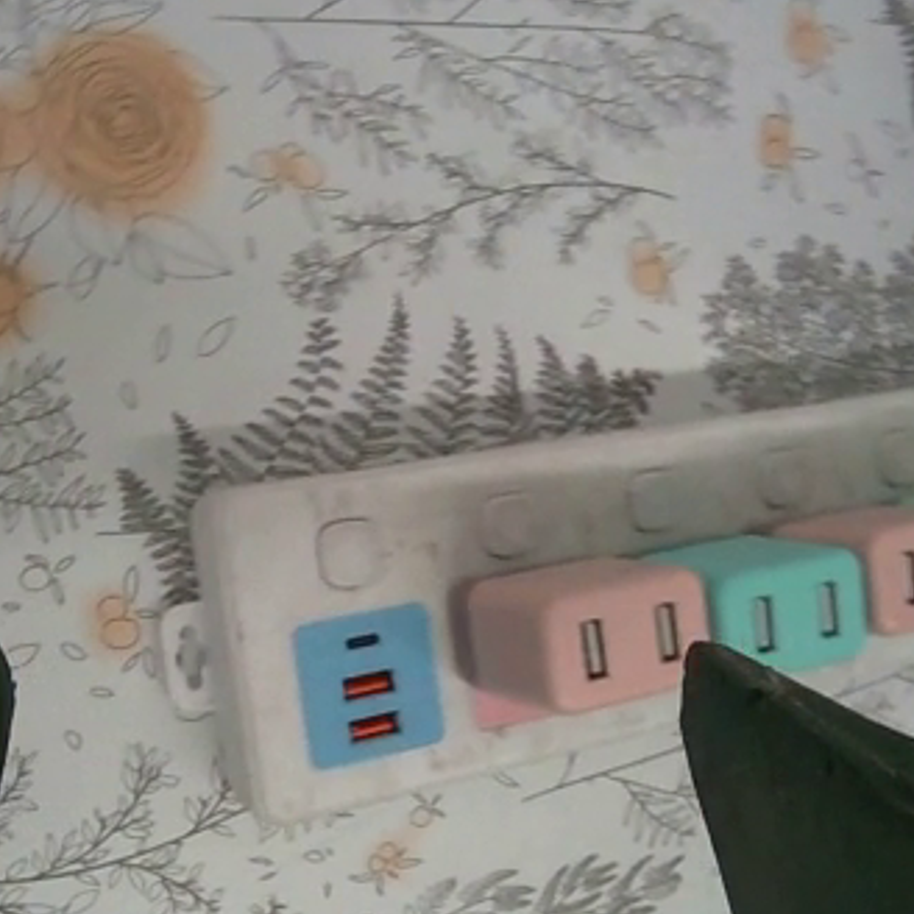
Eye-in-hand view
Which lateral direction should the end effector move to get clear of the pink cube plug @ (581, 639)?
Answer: left
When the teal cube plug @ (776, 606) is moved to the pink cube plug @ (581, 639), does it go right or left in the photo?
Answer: left
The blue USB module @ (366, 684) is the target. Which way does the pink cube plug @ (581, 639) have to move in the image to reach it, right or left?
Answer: left
